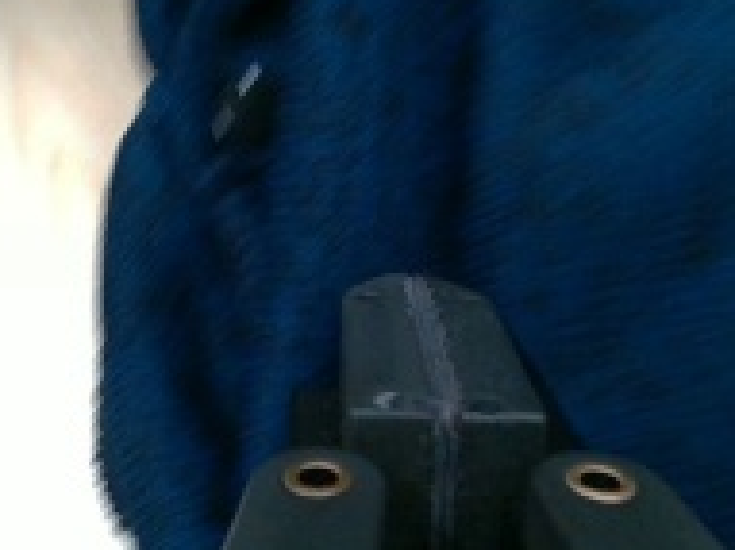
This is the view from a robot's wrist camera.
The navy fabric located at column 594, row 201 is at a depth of 14.2 cm.
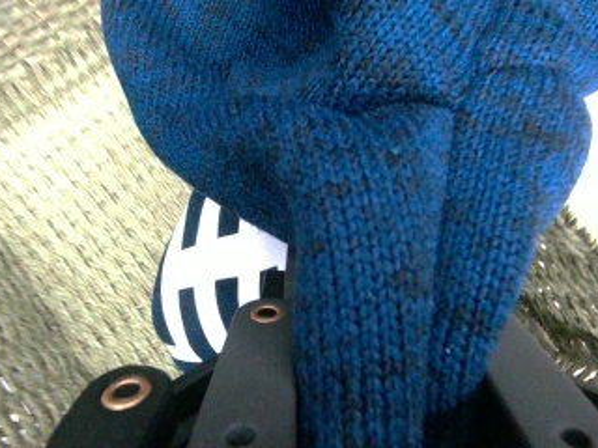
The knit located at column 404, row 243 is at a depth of 6.0 cm.
